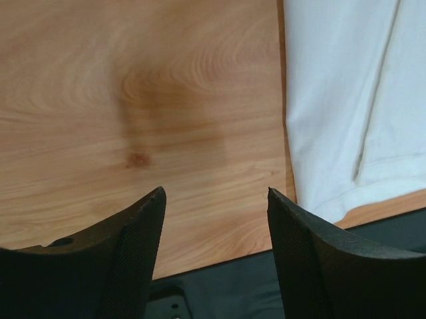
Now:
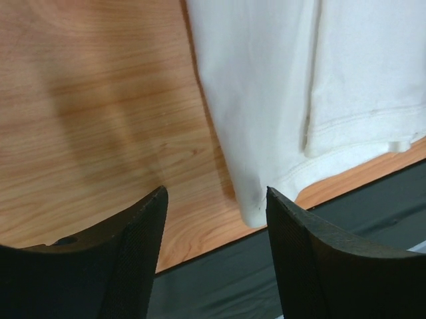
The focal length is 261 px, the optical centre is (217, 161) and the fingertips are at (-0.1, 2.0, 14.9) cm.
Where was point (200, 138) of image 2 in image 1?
[278, 163]
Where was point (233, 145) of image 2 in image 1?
[302, 171]
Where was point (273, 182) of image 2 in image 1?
[328, 201]
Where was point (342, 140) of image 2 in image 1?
[387, 175]
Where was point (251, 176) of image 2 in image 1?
[312, 195]
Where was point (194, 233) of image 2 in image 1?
[260, 233]
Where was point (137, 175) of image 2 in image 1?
[229, 185]
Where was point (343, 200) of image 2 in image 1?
[384, 223]
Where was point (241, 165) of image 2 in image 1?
[306, 186]
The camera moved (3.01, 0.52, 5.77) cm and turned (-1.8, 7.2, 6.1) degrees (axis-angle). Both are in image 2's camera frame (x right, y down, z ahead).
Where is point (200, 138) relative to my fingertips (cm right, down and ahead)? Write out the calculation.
Match in image 1: (278, 163)
Lens distortion: small
Corrected for the turn = (278, 163) rotated by (1.8, -7.2, -6.1) degrees = (244, 150)
Parallax in x = 244 - 200 = 44 px
Pixels from centre = 244 - 217 = 27 px
Depth = (focal length * move right - pixels from centre * move ahead) / parallax = (261 * 3.01 - 27 * 5.77) / 44 = (785.61 - 155.79) / 44 = 629.82 / 44 = 14.3 cm
Right of the camera = (x - centre x) * depth / focal length = (200 - 217) * 14.3 / 261 = -0.9 cm
Down from the camera = (y - centre y) * depth / focal length = (138 - 161) * 14.3 / 261 = -1.3 cm
From the fingertips = (right, down, depth) - fingertips = (-0.9, -1.3, 14.3) - (-0.1, 2.0, 14.9) = (-0.8, -3.3, -0.6) cm
If I closed now, would that point be between the fingertips? no
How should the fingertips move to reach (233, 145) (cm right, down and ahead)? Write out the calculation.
Match in image 1: (302, 171)
Lens distortion: small
Corrected for the turn = (302, 171) rotated by (1.8, -7.2, -6.1) degrees = (267, 156)
Parallax in x = 267 - 233 = 34 px
Pixels from centre = 267 - 217 = 50 px
Depth = (focal length * move right - pixels from centre * move ahead) / parallax = (261 * 3.01 - 50 * 5.77) / 34 = (785.61 - 288.5) / 34 = 497.11 / 34 = 14.6 cm
Right of the camera = (x - centre x) * depth / focal length = (233 - 217) * 14.6 / 261 = 0.9 cm
Down from the camera = (y - centre y) * depth / focal length = (145 - 161) * 14.6 / 261 = -0.9 cm
From the fingertips = (right, down, depth) - fingertips = (0.9, -0.9, 14.6) - (-0.1, 2.0, 14.9) = (1.0, -2.9, -0.3) cm
If I closed now, would that point be between the fingertips? no
